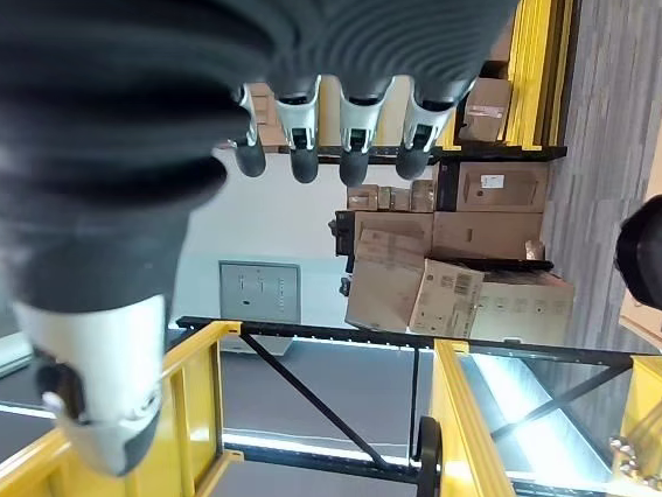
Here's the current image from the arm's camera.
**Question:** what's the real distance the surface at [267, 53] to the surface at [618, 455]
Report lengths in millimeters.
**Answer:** About 1227 mm

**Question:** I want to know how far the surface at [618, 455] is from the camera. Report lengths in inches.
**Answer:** About 35.7 in

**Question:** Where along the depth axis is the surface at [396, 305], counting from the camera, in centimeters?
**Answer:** About 167.3 cm

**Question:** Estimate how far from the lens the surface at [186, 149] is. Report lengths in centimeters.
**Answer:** About 6.2 cm

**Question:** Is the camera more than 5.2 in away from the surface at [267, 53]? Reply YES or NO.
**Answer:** NO

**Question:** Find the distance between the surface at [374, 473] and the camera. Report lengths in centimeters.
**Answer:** About 109.5 cm

